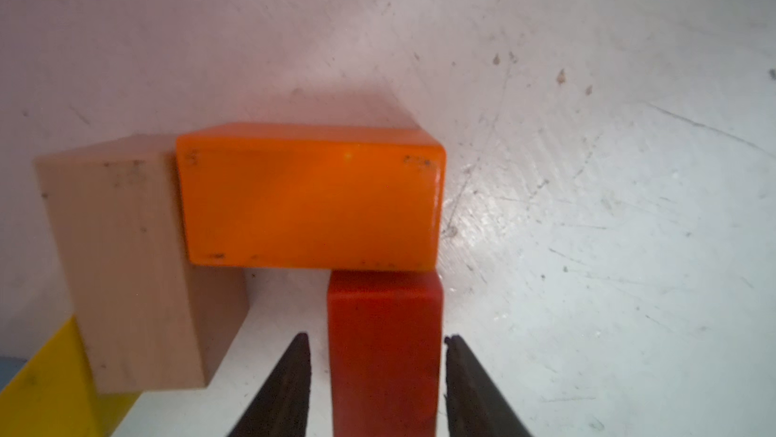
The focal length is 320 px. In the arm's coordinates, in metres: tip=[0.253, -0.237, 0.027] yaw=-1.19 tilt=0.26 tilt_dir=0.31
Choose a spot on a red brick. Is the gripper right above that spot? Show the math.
Red brick: pixel (383, 365)
Where the gripper would land: (375, 352)
Error right in the picture: about 0.001 m
Error up in the picture: about 0.009 m (measured in the arm's xy plane; from this camera angle, the point appears below the landing spot)
Picture right, in the arm's axes = (cos(yaw), sin(yaw)) = (cos(-1.19), sin(-1.19)) = (0.372, -0.928)
Picture up, in the arm's axes = (-sin(yaw), cos(yaw)) = (0.928, 0.372)
Move = error right * picture right + error up * picture up = 0.001 * (0.372, -0.928) + 0.009 * (0.928, 0.372) = (0.009, 0.002) m
Target = tip + move = (0.253, -0.237) + (0.009, 0.002) = (0.262, -0.235) m
Length of the move = sqrt(0.009^2 + 0.002^2) = 0.009 m
Lined up (within 0.02 m)? 0.009 < 0.02, so yes
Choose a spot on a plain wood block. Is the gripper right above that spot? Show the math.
Plain wood block: pixel (126, 248)
Where the gripper would land: (375, 352)
Error right in the picture: about -0.060 m
Error up in the picture: about 0.037 m
Picture right, in the arm's axes = (cos(yaw), sin(yaw)) = (cos(-1.19), sin(-1.19)) = (0.372, -0.928)
Picture up, in the arm's axes = (-sin(yaw), cos(yaw)) = (0.928, 0.372)
Move = error right * picture right + error up * picture up = -0.060 * (0.372, -0.928) + 0.037 * (0.928, 0.372) = (0.012, 0.069) m
Target = tip + move = (0.253, -0.237) + (0.012, 0.069) = (0.265, -0.168) m
Length of the move = sqrt(0.012^2 + 0.069^2) = 0.070 m
Lined up (within 0.02 m)? 0.070 >= 0.02, so no
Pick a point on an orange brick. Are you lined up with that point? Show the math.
Orange brick: pixel (310, 198)
Where the gripper would land: (375, 352)
Error right in the picture: about -0.015 m
Error up in the picture: about 0.049 m
Picture right, in the arm's axes = (cos(yaw), sin(yaw)) = (cos(-1.19), sin(-1.19)) = (0.372, -0.928)
Picture up, in the arm's axes = (-sin(yaw), cos(yaw)) = (0.928, 0.372)
Move = error right * picture right + error up * picture up = -0.015 * (0.372, -0.928) + 0.049 * (0.928, 0.372) = (0.040, 0.032) m
Target = tip + move = (0.253, -0.237) + (0.040, 0.032) = (0.293, -0.205) m
Length of the move = sqrt(0.040^2 + 0.032^2) = 0.051 m
Lined up (within 0.02 m)? 0.051 >= 0.02, so no
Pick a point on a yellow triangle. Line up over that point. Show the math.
Yellow triangle: pixel (47, 395)
Where the gripper would land: (375, 352)
Error right in the picture: about -0.087 m
Error up in the picture: about -0.003 m
Picture right, in the arm's axes = (cos(yaw), sin(yaw)) = (cos(-1.19), sin(-1.19)) = (0.372, -0.928)
Picture up, in the arm's axes = (-sin(yaw), cos(yaw)) = (0.928, 0.372)
Move = error right * picture right + error up * picture up = -0.087 * (0.372, -0.928) + (-0.003) * (0.928, 0.372) = (-0.035, 0.080) m
Target = tip + move = (0.253, -0.237) + (-0.035, 0.080) = (0.218, -0.157) m
Length of the move = sqrt((-0.035)^2 + 0.080^2) = 0.087 m
Lined up before the move (within 0.02 m)? 0.087 >= 0.02, so no
